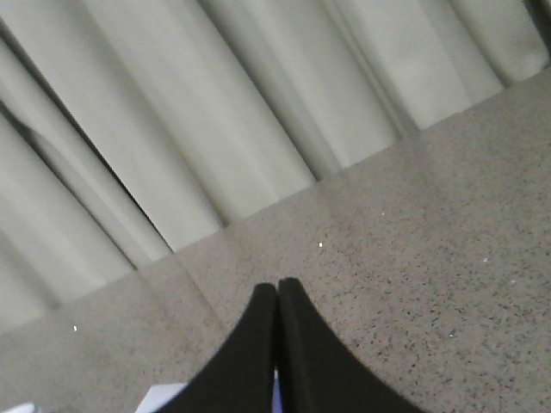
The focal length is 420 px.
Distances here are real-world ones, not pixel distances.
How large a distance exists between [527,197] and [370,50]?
330 mm

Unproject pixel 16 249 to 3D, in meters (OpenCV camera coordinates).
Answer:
(-0.440, 0.086, 0.714)

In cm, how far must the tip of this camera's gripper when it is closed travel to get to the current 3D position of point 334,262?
29.4

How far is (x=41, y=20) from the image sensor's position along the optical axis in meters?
0.576

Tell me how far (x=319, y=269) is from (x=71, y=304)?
523 millimetres

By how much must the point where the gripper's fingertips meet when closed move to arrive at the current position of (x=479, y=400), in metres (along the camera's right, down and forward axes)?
(0.100, 0.070, 0.097)

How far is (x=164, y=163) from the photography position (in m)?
0.641

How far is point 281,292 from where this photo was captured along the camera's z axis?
103 millimetres

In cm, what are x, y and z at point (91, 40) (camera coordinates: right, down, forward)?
(-25.9, -21.8, 58.9)

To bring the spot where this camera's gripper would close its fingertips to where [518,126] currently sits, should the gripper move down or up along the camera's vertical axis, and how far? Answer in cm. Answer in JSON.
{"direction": "up", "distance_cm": 10.9}

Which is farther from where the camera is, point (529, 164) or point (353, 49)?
point (353, 49)

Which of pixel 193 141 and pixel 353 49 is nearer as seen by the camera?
pixel 353 49

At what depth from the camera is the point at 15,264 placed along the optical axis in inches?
28.45

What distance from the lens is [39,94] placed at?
0.616 meters

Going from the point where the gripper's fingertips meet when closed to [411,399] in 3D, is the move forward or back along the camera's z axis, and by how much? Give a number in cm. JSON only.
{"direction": "forward", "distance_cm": 11.7}

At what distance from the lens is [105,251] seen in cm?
69.9

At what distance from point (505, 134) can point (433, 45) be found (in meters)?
0.185

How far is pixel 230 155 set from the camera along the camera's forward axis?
0.641m

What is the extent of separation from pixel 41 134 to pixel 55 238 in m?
0.172

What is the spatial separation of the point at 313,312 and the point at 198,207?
58.8cm

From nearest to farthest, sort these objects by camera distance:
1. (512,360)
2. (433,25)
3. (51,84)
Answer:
1. (512,360)
2. (433,25)
3. (51,84)

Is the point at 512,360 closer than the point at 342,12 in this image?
Yes

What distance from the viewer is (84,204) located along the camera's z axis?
67.7 cm

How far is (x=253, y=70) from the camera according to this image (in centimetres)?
60.7

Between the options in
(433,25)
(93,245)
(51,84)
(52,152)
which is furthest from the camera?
(93,245)

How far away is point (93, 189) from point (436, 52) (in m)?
0.540

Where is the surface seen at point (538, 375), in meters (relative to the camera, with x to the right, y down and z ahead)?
(0.128, 0.088, 0.210)
